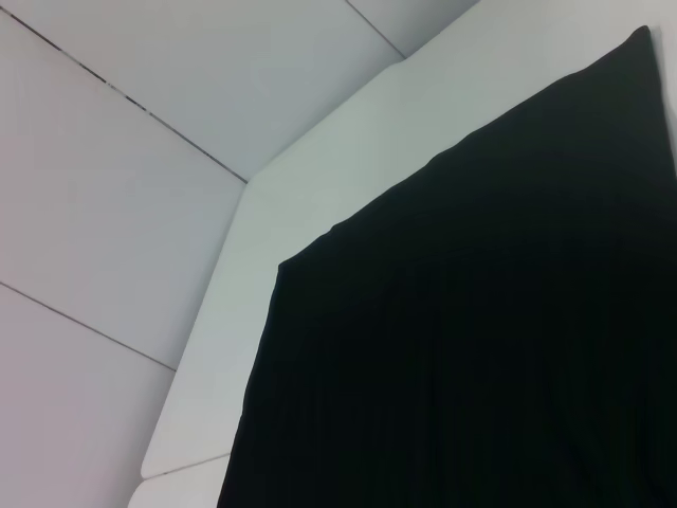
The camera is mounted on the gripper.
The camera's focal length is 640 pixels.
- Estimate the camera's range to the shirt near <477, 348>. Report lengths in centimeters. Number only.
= 50.5
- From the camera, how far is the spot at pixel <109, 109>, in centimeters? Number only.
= 110.4
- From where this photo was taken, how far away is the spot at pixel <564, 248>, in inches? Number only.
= 19.3
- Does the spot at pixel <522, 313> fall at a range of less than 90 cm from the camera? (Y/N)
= Y
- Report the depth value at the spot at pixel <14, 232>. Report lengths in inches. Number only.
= 36.9
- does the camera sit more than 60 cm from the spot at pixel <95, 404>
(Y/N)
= Y
